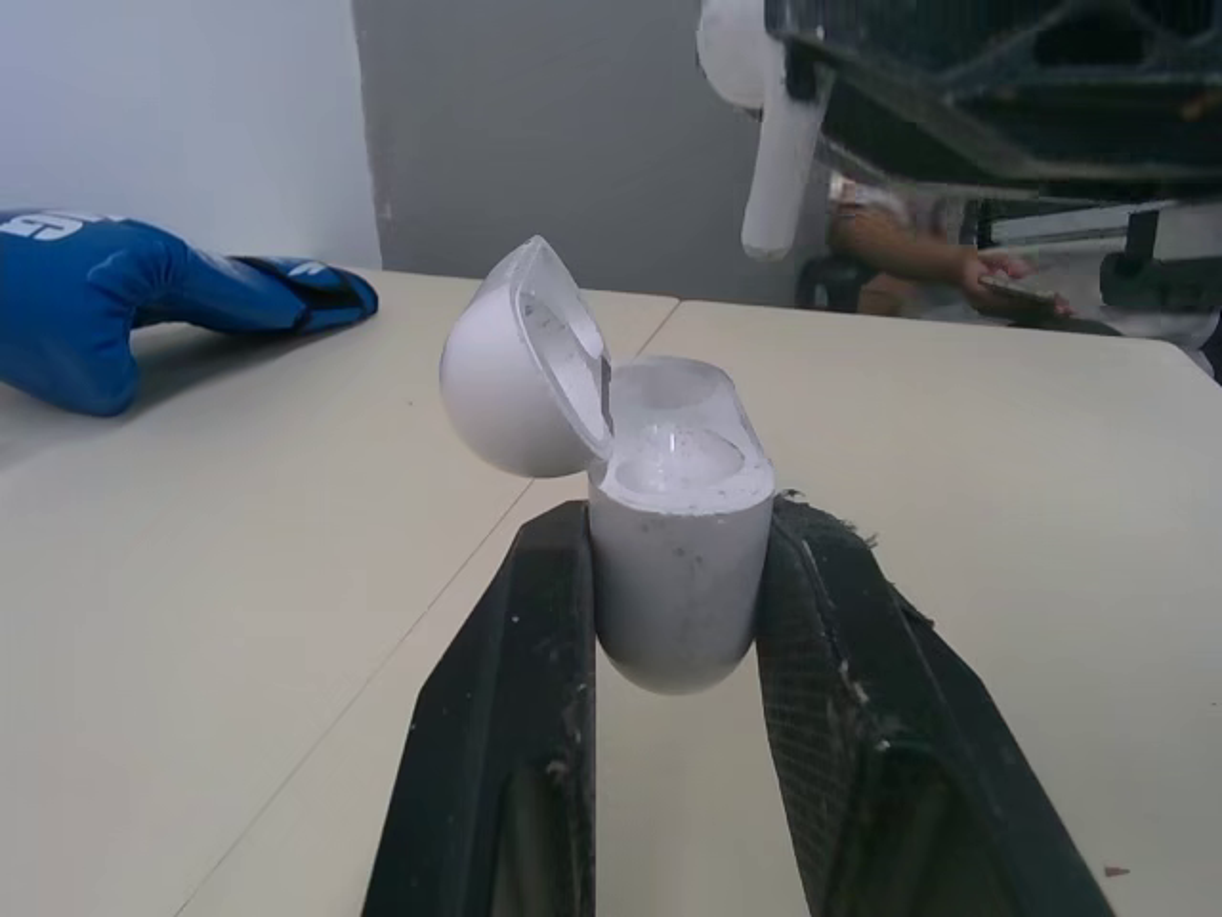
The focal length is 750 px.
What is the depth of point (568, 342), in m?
0.085
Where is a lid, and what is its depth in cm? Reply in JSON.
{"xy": [524, 362], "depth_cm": 7.3}
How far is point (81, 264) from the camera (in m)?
0.365
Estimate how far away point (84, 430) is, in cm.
41.4
